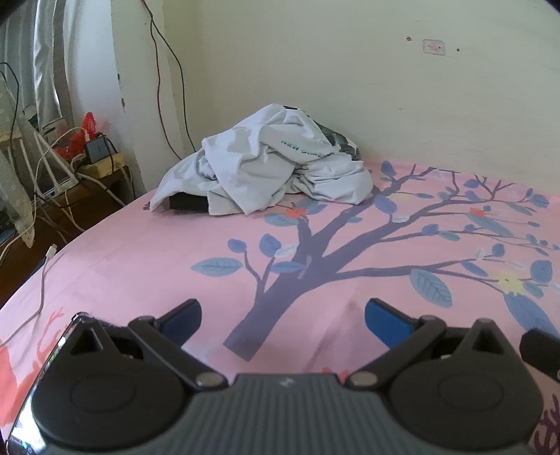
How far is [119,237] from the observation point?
0.940ft

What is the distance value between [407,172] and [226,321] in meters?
0.364

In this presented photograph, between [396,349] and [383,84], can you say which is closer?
[396,349]

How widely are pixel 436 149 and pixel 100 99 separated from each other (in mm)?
735

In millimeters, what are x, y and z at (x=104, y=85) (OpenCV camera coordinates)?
(-426, -365, 421)

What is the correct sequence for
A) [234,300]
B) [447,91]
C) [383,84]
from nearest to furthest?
1. [234,300]
2. [447,91]
3. [383,84]

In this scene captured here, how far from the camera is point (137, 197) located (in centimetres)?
55.5

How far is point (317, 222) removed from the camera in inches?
10.62

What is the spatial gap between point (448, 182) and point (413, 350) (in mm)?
374

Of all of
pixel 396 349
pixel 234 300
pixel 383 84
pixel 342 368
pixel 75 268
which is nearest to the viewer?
pixel 396 349

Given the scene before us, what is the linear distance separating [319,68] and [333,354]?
1.403 feet

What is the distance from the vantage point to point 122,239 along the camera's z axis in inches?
11.08

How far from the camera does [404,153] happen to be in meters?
0.387

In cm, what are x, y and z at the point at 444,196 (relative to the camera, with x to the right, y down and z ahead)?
(21.8, -6.1, 30.6)

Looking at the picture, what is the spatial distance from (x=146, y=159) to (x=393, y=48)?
55.4 cm

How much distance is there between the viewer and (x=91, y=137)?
1.535ft

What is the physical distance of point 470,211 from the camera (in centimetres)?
26.8

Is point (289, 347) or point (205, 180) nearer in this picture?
point (289, 347)

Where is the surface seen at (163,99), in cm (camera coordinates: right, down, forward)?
(-29.1, -33.7, 50.6)

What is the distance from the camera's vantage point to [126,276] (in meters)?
0.222

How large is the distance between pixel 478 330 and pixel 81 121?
0.915 meters

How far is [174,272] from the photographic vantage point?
22.3cm

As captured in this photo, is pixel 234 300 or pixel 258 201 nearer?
pixel 234 300
